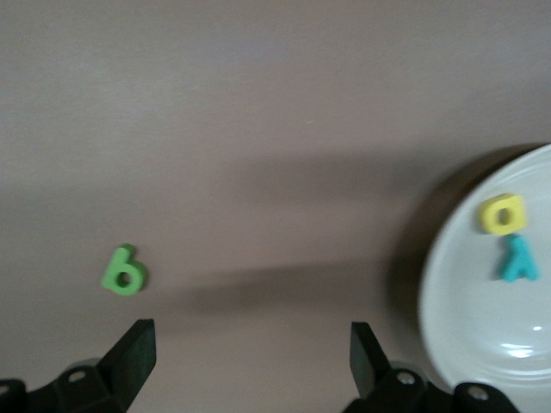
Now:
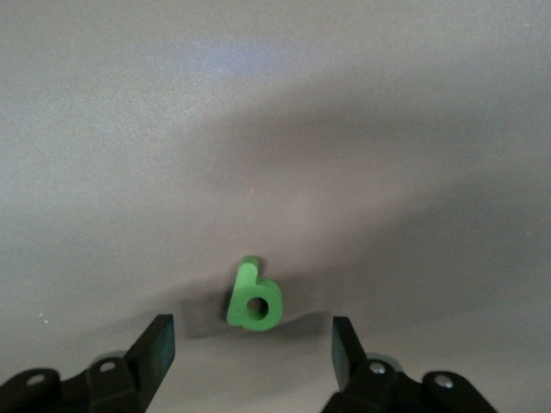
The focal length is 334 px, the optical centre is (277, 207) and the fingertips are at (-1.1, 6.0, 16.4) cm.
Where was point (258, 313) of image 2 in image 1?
[123, 282]
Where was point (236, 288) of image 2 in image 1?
[110, 263]
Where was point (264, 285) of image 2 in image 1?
[132, 264]
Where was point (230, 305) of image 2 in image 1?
[105, 274]
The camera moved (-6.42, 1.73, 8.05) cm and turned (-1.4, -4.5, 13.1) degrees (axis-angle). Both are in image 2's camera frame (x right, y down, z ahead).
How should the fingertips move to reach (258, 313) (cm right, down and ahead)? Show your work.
In image 1: (123, 282)
Lens distortion: small
Corrected for the turn = (123, 282) rotated by (1.4, 4.5, -13.1) degrees = (173, 300)
Disparity in x = 173 - 258 = -85 px
Pixels from centre = 173 - 277 = -104 px
Depth = (focal length × move right - pixels from centre × move ahead) / disparity = (334 × (-6.42) - (-104) × 8.05) / (-85) = (-2144.28 - (-837.2)) / (-85) = -1307.08 / (-85) = 15.4 cm
Right of the camera = (x - centre x) × depth / focal length = (258 - 277) × 15.4 / 334 = -0.9 cm
Down from the camera = (y - centre y) × depth / focal length = (313 - 207) × 15.4 / 334 = 4.9 cm
Offset = (right, down, depth) - fingertips = (-0.9, 4.9, 15.4) - (-1.1, 6.0, 16.4) = (0.2, -1.1, -1.0) cm
Between the fingers? maybe
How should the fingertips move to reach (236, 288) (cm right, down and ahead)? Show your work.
In image 1: (110, 263)
Lens distortion: small
Corrected for the turn = (110, 263) rotated by (1.4, 4.5, -13.1) degrees = (157, 285)
Disparity in x = 157 - 236 = -79 px
Pixels from centre = 157 - 277 = -120 px
Depth = (focal length × move right - pixels from centre × move ahead) / disparity = (334 × (-6.42) - (-120) × 8.05) / (-79) = (-2144.28 - (-966)) / (-79) = -1178.28 / (-79) = 14.9 cm
Right of the camera = (x - centre x) × depth / focal length = (236 - 277) × 14.9 / 334 = -1.8 cm
Down from the camera = (y - centre y) × depth / focal length = (288 - 207) × 14.9 / 334 = 3.6 cm
Offset = (right, down, depth) - fingertips = (-1.8, 3.6, 14.9) - (-1.1, 6.0, 16.4) = (-0.7, -2.4, -1.5) cm
Between the fingers? no
